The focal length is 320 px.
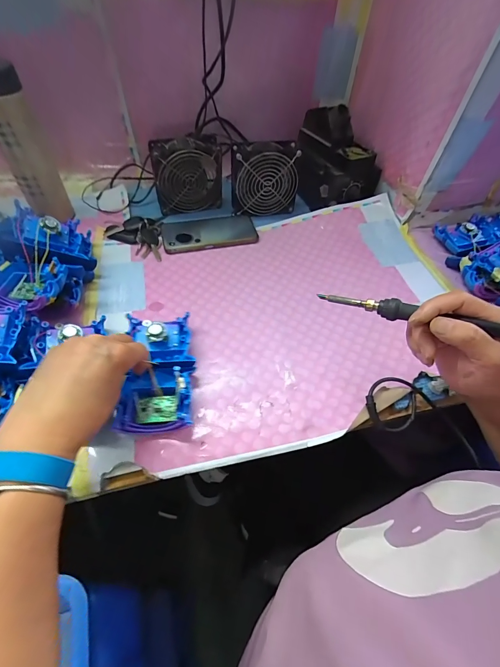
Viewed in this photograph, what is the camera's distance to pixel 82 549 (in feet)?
2.701

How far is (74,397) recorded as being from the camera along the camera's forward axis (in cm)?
26.2

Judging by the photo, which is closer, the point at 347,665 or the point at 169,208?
the point at 347,665

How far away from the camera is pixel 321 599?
0.682ft

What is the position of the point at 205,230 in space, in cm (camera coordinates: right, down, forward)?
(-8.2, -18.7, 58.1)

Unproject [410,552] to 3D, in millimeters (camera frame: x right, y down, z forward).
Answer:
(115, 157, 229)

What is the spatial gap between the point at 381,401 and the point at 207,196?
0.473 metres

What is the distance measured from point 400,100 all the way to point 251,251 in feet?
1.139

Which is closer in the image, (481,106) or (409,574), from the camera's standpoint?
(409,574)

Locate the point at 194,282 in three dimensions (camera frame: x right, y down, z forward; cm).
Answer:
(-8.9, -8.1, 50.8)

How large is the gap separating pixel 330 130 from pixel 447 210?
0.841 feet

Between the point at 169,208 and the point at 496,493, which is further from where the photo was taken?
the point at 169,208

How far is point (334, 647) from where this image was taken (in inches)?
6.79

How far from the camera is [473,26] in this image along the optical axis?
381mm

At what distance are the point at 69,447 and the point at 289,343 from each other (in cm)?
29.2

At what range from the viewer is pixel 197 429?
1.217ft

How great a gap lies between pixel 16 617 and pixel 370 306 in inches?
14.21

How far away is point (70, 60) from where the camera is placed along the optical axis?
19.98 inches

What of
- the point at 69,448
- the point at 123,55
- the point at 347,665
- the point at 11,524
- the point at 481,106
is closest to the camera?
the point at 347,665

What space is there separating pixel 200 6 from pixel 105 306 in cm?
47.5

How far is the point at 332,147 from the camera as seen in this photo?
580 mm

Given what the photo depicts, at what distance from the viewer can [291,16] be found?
0.602 metres

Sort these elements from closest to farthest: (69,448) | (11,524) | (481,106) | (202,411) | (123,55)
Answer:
1. (11,524)
2. (69,448)
3. (202,411)
4. (481,106)
5. (123,55)
